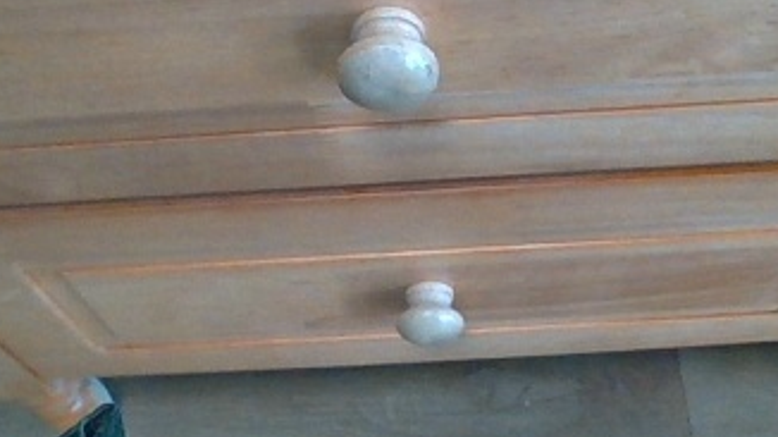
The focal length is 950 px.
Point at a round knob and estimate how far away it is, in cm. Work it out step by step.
Location: (390, 72)
Opposite edges: (389, 8), (389, 111)
Size in the image = 111 - 8 = 103 px
Physical size: about 2.5 cm
Depth = focal length * physical size / size in the image = 950 * 2.5 / 103 = 23.1 cm
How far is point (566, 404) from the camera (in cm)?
51.6
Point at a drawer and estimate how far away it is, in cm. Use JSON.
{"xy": [736, 254], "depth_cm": 34.3}
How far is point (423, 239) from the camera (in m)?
0.330
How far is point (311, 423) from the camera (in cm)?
52.3
